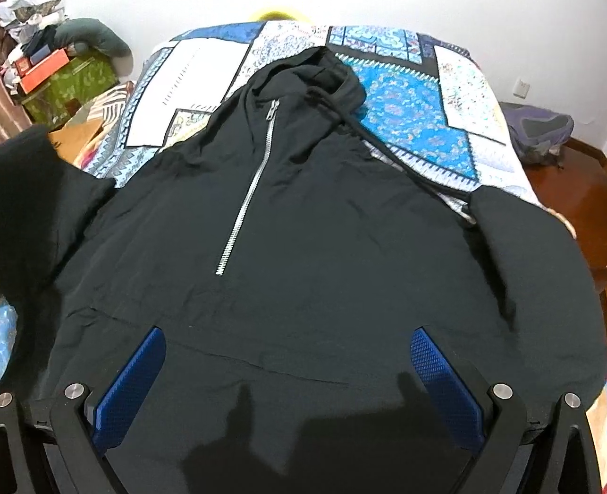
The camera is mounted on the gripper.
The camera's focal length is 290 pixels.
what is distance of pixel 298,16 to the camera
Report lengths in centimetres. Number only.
98.9
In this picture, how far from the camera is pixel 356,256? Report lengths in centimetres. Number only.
24.1
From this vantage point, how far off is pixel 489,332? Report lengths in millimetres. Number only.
177
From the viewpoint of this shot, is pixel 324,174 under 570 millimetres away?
Yes.
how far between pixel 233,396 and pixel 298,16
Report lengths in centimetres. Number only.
137.9
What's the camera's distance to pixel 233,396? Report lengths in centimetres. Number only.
17.7
